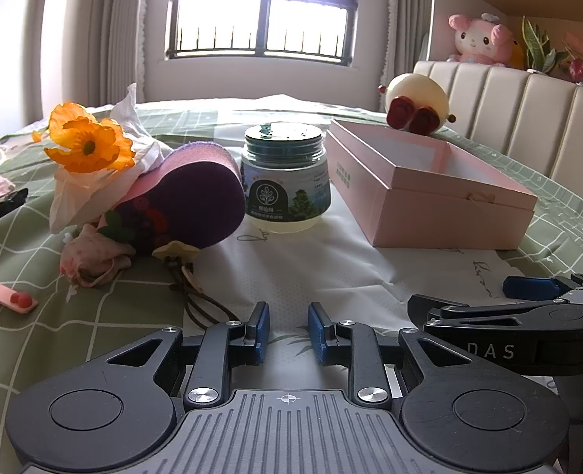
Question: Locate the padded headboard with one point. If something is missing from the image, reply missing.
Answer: <517, 104>

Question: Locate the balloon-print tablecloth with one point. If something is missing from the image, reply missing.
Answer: missing

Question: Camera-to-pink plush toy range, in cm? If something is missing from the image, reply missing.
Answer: 88.5 cm.

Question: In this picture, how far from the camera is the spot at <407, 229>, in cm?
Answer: Roughly 21.8 cm from the viewpoint.

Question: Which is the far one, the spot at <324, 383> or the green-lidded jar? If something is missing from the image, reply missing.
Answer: The more distant is the green-lidded jar.

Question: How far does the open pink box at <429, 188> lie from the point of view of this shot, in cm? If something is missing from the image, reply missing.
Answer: About 20.1 cm.

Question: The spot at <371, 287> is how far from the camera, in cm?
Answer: The camera is 18.6 cm from the spot at <371, 287>.

